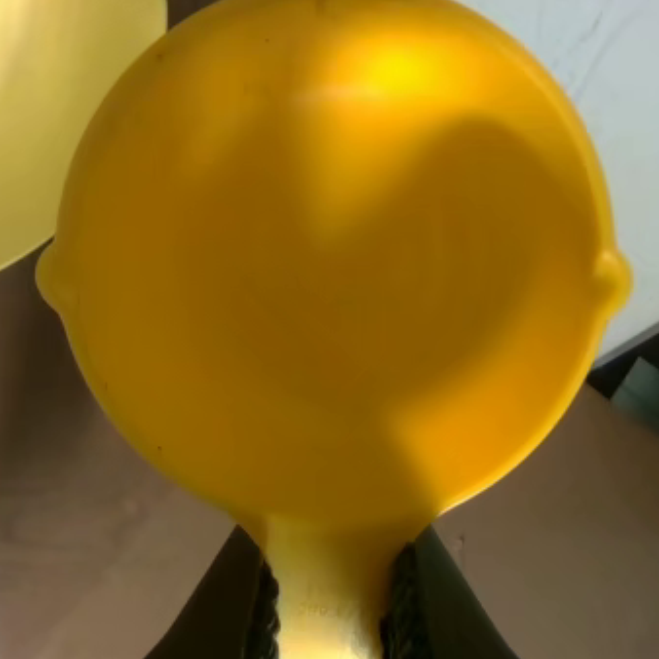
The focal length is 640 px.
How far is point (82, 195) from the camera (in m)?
0.080
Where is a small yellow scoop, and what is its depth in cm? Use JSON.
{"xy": [338, 270], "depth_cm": 10.0}
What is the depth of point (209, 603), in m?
0.066
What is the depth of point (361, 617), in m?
0.085
